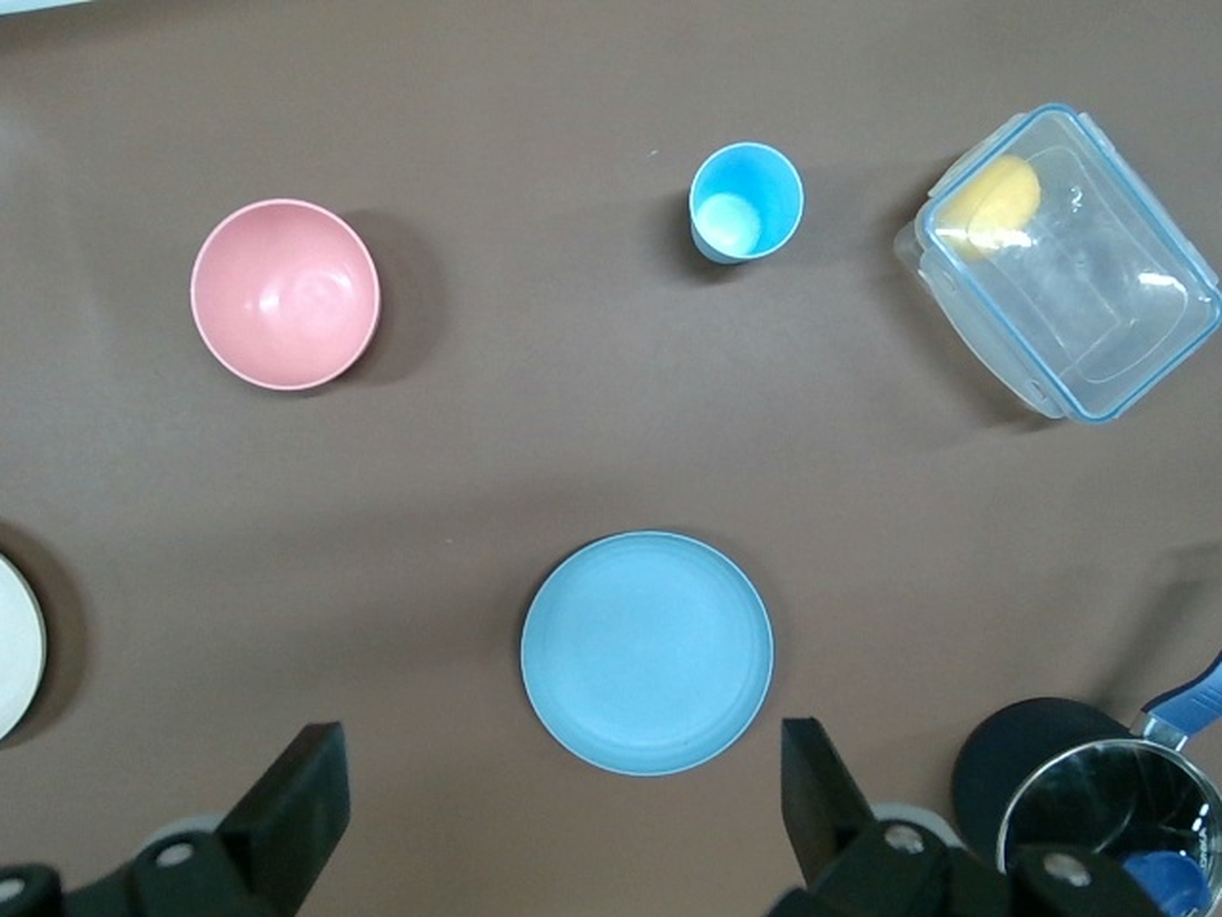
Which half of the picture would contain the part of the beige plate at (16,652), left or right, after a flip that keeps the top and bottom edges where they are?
right
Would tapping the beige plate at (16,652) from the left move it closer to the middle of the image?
yes
